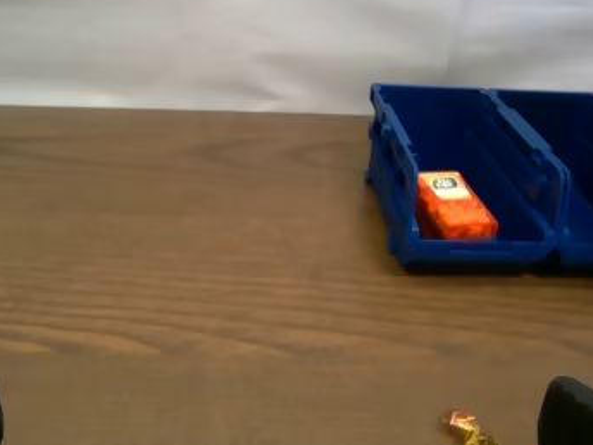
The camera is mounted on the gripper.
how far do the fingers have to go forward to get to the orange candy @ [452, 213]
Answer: 268 mm.
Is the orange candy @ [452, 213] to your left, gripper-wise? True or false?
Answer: False.
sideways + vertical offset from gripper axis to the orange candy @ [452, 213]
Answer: Right by 112 mm and down by 98 mm.
